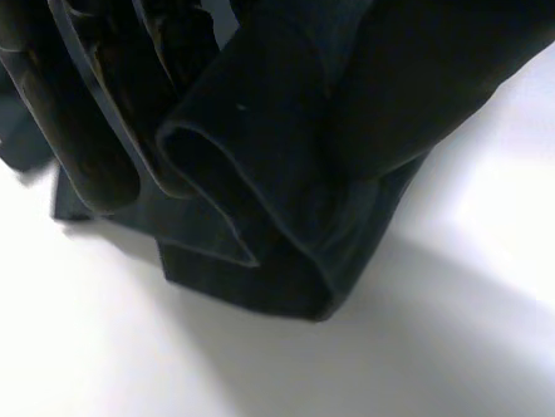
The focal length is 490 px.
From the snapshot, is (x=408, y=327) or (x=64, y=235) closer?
(x=408, y=327)

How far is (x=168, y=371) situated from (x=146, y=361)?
0.012 meters

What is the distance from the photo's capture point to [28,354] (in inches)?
8.69

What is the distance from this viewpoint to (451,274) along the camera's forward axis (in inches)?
7.57

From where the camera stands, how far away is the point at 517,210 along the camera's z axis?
19.9cm

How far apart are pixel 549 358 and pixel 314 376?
3.07 inches

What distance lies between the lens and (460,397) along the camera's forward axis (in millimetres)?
169

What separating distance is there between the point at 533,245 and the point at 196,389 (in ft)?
0.455

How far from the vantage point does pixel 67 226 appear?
26.2 cm

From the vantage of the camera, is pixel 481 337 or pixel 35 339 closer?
pixel 481 337

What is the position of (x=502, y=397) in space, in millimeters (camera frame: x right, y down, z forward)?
(73, 62, 166)

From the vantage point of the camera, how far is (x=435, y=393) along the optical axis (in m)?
0.171

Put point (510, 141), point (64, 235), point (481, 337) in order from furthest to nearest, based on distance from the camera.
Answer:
1. point (64, 235)
2. point (510, 141)
3. point (481, 337)

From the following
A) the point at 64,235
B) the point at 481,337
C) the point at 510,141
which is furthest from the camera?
the point at 64,235

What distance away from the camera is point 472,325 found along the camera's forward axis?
18.0 cm

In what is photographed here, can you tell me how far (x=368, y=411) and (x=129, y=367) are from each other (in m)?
0.098

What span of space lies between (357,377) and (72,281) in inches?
5.72

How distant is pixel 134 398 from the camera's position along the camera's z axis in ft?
0.640

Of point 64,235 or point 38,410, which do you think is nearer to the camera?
point 38,410

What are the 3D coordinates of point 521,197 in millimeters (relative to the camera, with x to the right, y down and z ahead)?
(96, -4, 202)

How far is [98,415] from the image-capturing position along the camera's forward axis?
195 mm

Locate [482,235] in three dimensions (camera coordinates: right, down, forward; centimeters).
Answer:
(7.9, 1.0, 19.8)

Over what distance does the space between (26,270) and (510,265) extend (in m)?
0.228
